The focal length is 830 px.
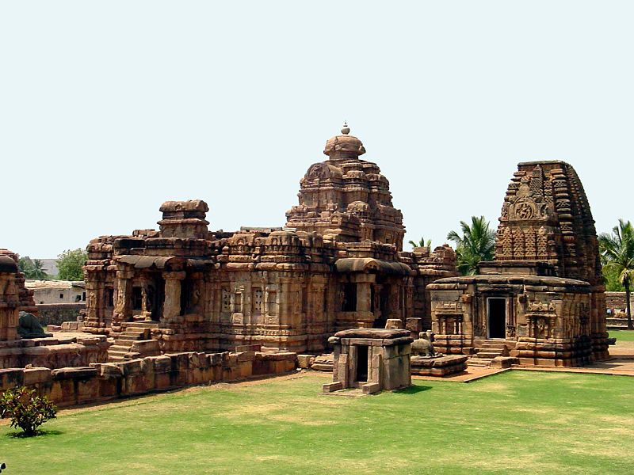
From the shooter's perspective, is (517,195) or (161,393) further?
(517,195)

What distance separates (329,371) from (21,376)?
10856 mm

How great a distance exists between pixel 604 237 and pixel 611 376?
27.7m

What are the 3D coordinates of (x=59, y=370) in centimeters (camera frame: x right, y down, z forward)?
(-539, 278, 1730)

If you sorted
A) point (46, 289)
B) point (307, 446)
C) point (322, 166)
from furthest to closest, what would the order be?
point (46, 289), point (322, 166), point (307, 446)

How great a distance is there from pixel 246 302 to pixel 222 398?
416 inches

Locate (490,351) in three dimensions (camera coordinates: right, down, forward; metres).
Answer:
(5.73, 3.76, 27.33)

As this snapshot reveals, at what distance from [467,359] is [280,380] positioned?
287 inches

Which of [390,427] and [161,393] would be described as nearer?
[390,427]

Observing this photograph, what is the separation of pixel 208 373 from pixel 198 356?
2.21ft

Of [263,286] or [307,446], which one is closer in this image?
[307,446]

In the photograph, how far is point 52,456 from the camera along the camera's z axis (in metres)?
12.2

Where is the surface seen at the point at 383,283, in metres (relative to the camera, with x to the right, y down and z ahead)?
(2.67, 1.82, 32.97)

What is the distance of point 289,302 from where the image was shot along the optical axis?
28.5 meters

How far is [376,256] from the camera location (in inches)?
1243

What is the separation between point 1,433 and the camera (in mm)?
14133

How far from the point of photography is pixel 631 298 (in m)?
53.3

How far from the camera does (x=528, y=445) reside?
13344 millimetres

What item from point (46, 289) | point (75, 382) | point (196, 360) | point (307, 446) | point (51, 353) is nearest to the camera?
point (307, 446)

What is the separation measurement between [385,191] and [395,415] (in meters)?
25.9

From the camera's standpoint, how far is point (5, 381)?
16203mm

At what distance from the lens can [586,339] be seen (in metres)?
28.4

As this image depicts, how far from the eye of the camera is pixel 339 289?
1239 inches
